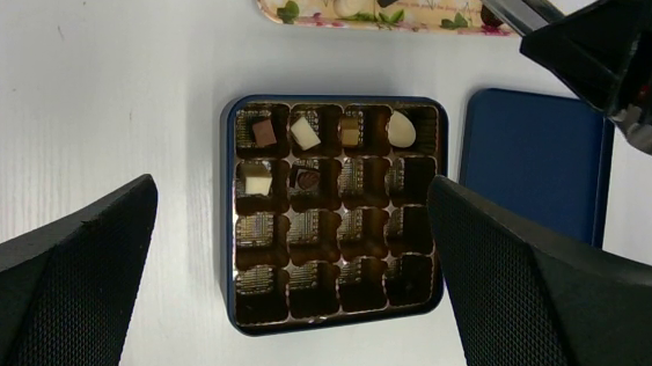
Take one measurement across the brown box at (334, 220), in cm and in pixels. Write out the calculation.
Actual size ≈ 18.0 cm
Edge pixels: (334, 96), (334, 324)
Size in the image = 324 - 96 = 228 px
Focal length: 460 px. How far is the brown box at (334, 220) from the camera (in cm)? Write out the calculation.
Distance from the camera = focal length × actual size / size in the image = 460 × 18.0 / 228 = 36.3 cm
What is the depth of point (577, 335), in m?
0.072
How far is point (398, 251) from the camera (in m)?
0.393
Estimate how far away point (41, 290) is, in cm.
8.4
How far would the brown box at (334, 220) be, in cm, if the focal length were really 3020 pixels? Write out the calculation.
Distance from the camera = focal length × actual size / size in the image = 3020 × 18.0 / 228 = 238.4 cm
